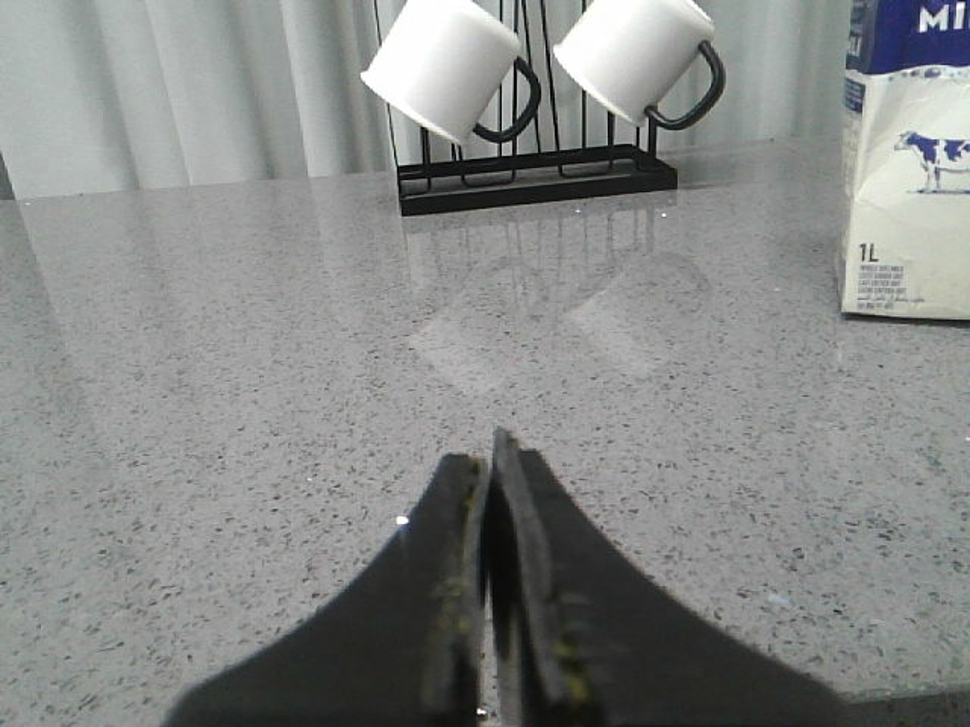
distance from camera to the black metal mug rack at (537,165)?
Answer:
The depth is 702 millimeters.
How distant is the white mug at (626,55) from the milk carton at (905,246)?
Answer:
Roughly 269 millimeters in a straight line.
